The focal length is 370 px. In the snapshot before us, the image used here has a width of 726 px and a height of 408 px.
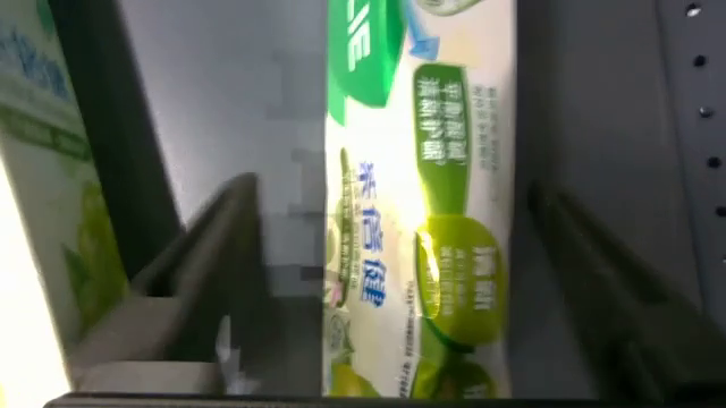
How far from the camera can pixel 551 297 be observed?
6.62 inches

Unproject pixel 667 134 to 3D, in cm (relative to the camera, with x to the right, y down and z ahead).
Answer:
(15.4, -3.4, 19.1)

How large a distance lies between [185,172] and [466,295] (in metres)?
0.10

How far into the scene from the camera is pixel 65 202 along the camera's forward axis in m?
0.09

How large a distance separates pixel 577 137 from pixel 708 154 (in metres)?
0.07

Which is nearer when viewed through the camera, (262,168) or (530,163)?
(262,168)

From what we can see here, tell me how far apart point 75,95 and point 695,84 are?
25.5 centimetres

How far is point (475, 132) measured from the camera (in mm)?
98

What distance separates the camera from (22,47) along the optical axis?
8.9 centimetres

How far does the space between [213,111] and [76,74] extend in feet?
0.13

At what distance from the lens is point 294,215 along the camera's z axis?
0.14m

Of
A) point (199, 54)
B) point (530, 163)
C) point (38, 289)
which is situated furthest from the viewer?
point (530, 163)

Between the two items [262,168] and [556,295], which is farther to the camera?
[556,295]

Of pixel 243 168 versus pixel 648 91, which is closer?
pixel 243 168

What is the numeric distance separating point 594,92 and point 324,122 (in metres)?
0.13

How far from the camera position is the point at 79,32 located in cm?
11.6

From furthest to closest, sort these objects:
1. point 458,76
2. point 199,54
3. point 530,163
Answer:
point 530,163
point 199,54
point 458,76

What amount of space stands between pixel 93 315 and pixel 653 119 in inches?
9.57

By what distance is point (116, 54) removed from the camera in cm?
11.9

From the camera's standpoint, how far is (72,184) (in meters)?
0.10

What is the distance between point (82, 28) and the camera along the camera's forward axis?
0.382ft

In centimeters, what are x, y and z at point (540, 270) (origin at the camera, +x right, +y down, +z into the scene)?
(7.9, 3.0, 16.7)

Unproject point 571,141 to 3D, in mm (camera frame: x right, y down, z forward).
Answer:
(97, -28, 175)
